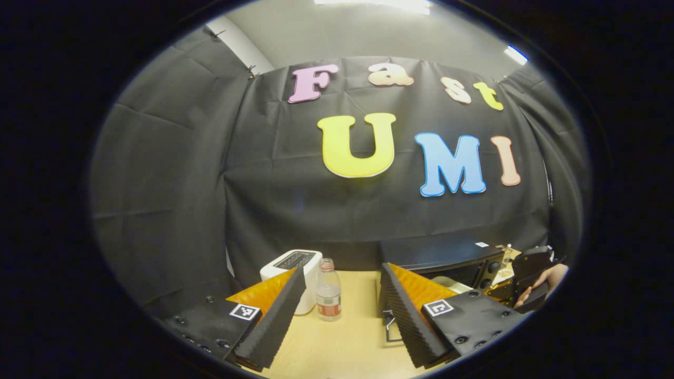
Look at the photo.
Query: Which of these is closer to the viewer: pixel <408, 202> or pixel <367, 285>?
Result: I'd say pixel <367, 285>.
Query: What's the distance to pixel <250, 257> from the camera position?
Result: Close to 75.1 cm.
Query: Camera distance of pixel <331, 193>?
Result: Roughly 71.9 cm.
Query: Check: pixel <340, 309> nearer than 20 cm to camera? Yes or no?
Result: no
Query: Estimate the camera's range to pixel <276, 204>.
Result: It's about 74.3 cm away.
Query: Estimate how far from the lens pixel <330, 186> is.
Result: Close to 71.9 cm.
